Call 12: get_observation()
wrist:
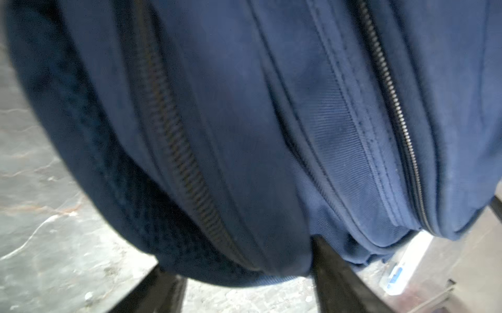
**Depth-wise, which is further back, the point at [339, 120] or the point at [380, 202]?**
point at [380, 202]

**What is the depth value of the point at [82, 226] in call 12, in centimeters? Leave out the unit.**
10.4

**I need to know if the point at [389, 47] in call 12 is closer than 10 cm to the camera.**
yes

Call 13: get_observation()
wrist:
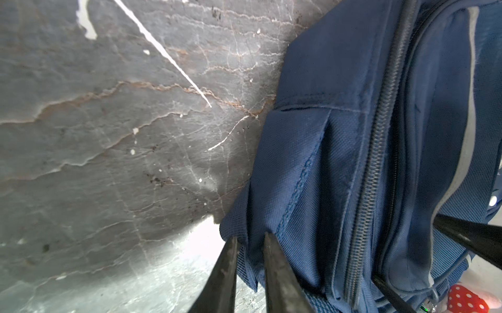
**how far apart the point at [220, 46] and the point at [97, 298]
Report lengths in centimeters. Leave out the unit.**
13.7

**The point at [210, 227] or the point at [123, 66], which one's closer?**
point at [123, 66]

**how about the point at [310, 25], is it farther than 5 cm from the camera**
yes

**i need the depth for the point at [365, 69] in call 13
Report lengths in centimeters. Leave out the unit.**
8.3

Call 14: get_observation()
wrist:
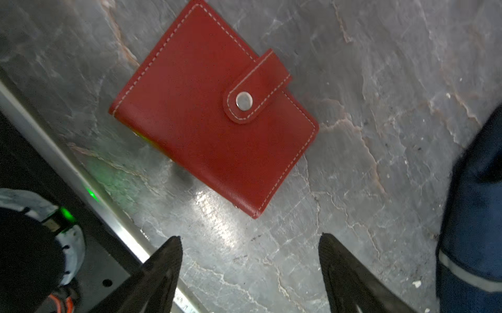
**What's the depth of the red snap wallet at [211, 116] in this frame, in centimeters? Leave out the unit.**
10.8

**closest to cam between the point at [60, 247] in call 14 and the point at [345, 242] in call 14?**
point at [60, 247] in call 14

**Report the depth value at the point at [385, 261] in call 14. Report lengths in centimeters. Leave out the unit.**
17.8

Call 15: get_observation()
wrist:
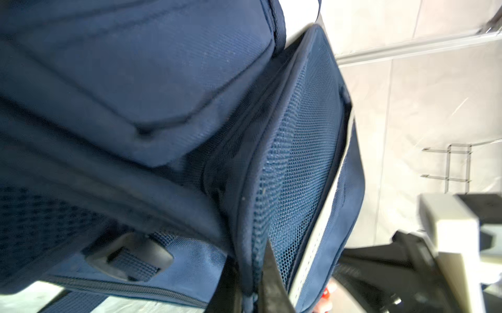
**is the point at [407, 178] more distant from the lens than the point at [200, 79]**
yes

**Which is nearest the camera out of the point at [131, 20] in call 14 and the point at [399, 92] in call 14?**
point at [131, 20] in call 14

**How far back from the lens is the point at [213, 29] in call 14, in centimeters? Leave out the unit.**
10.1

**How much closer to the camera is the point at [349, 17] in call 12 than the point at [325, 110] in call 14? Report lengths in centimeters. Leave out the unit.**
6.7

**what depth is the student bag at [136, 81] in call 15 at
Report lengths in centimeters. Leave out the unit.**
6.3

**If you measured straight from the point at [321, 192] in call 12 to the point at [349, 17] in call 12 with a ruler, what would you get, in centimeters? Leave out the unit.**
7.1

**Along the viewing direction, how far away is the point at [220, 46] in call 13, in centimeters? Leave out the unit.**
9.8

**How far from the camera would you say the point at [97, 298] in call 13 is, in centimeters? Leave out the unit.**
8.7

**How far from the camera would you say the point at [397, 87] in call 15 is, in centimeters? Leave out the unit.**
61.6

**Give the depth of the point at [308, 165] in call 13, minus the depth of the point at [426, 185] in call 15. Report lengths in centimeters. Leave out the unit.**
-45.1

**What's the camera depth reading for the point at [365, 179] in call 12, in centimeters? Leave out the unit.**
9.6

